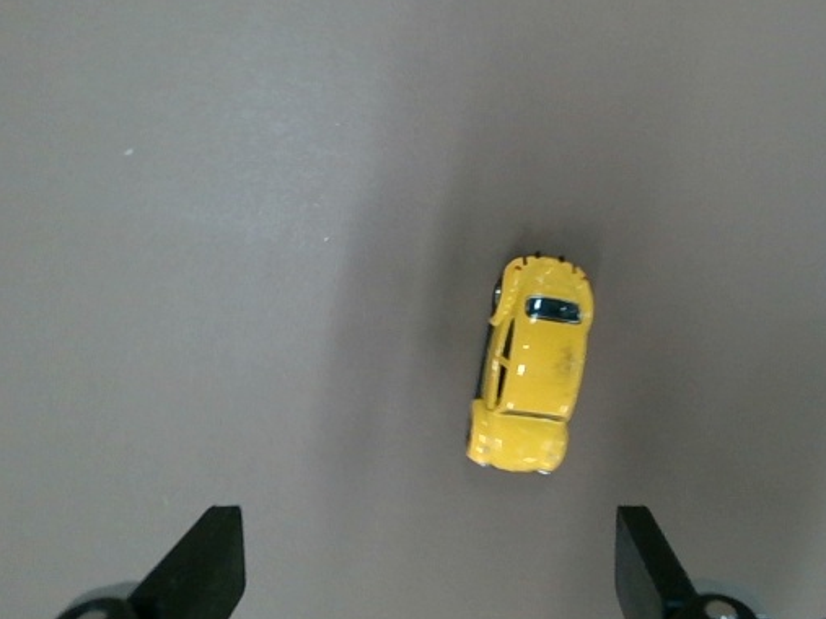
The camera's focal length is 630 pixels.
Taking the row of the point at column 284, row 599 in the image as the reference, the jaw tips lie above it.
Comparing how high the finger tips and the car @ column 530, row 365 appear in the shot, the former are lower.
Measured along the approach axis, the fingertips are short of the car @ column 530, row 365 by 0.117 meters.
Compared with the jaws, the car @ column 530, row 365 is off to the right.
